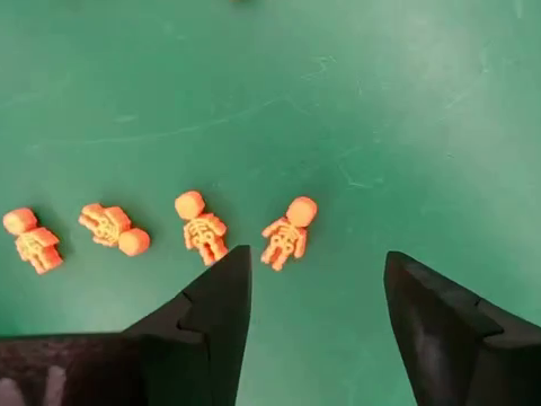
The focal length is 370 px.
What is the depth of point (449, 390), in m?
0.070
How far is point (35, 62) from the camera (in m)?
0.184
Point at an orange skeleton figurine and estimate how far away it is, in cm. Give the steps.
Location: (286, 232)
Edges: (263, 262), (316, 210)
Size in pixels = √((316 - 263)² + (262 - 210)²) = 74 px
Actual size ≈ 3.5 cm
Distance = focal length × actual size / size in pixels = 370 × 3.5 / 74 = 17.5 cm
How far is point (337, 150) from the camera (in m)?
0.169
